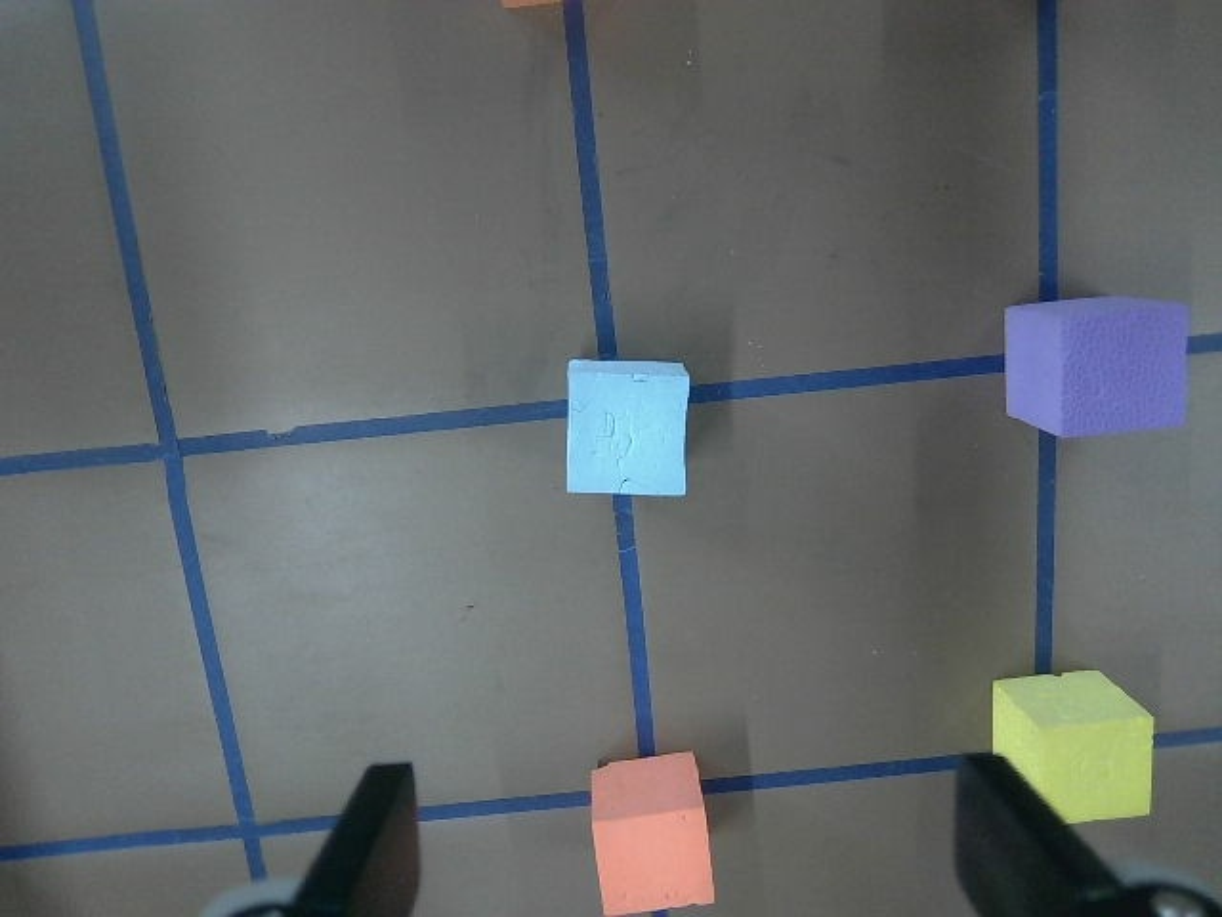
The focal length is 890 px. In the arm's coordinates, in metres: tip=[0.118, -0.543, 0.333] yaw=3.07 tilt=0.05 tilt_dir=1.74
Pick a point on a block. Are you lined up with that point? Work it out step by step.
Block: at (1072, 730)
Spot straight below the gripper: (634, 489)
Gap right in the picture ≈ 0.227 m
Gap up in the picture ≈ -0.137 m
Picture right, in the arm's axes = (cos(yaw), sin(yaw)) = (cos(3.07), sin(3.07)) = (-0.997, 0.072)
Picture up, in the arm's axes = (-sin(yaw), cos(yaw)) = (-0.072, -0.997)
Move = gap right · picture right + gap up · picture up = 0.227 · (-0.997, 0.072) + (-0.137) · (-0.072, -0.997) = (-0.216, 0.153) m
Target = tip + move = (0.118, -0.543) + (-0.216, 0.153) = (-0.098, -0.390) m
Length of the move = √((-0.216)² + 0.153²) = 0.265 m
Lined up (within 0.02 m)? 0.265 ≥ 0.02, so no
